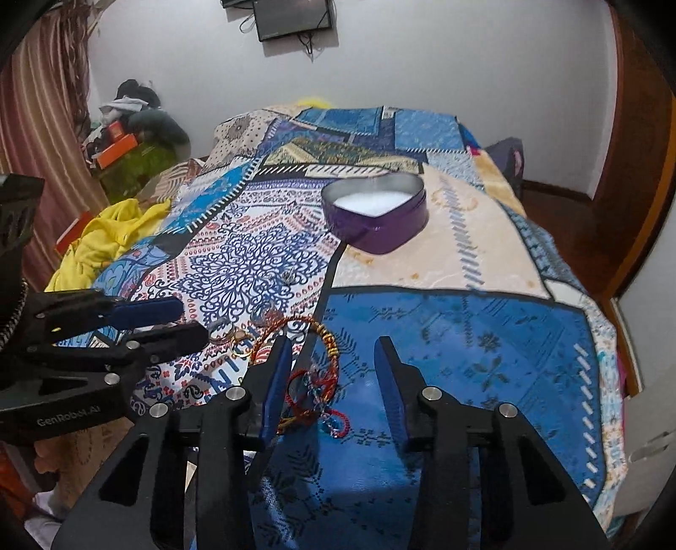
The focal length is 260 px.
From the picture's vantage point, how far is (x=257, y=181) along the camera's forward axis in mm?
347

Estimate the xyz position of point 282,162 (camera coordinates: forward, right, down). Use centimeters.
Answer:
(36.0, -6.9, -17.5)

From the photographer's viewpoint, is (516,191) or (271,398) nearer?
(271,398)

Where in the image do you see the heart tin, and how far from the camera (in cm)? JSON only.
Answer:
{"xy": [376, 216], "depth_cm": 18.7}

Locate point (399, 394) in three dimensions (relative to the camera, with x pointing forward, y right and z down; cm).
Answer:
(7.9, 2.3, 3.8)

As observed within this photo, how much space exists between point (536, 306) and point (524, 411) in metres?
0.076

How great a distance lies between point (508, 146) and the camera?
3.283 feet

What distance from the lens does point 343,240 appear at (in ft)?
0.756

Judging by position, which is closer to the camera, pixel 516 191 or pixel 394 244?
pixel 394 244

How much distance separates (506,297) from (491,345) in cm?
4.2

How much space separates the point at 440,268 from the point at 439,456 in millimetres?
144

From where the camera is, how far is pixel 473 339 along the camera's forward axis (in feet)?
0.413

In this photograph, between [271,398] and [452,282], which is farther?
[452,282]

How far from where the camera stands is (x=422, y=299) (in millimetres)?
155

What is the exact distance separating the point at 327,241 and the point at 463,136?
2.019ft

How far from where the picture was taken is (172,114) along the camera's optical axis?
1.280 metres

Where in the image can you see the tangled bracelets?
(313, 381)

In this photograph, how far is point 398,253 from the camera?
0.201 metres

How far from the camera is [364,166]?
1.085ft
